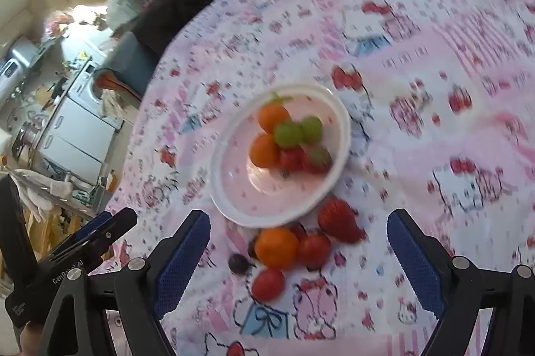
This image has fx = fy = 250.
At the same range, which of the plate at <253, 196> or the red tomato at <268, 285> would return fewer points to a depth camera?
the red tomato
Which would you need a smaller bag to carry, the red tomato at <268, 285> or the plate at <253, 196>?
the red tomato
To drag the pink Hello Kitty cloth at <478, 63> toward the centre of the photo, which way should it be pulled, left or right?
left
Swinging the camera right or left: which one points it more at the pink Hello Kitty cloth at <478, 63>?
right
